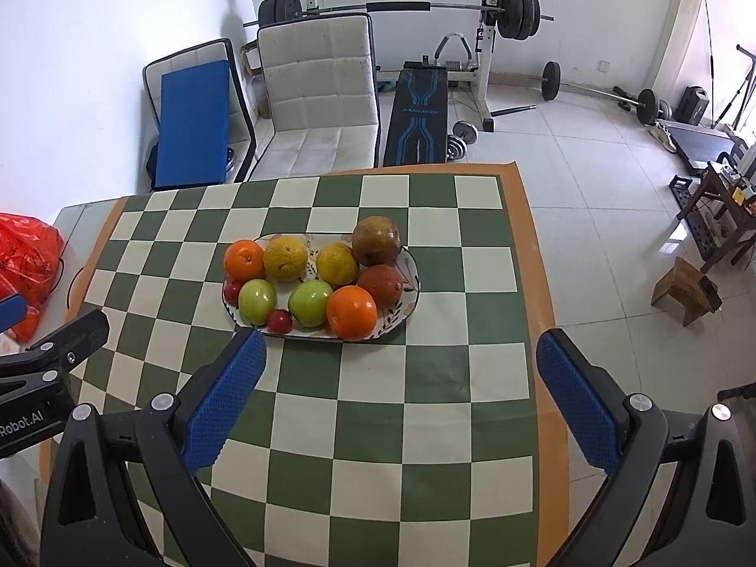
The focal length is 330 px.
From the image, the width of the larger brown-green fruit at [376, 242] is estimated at 0.061 m.
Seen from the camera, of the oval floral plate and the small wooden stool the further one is the small wooden stool.
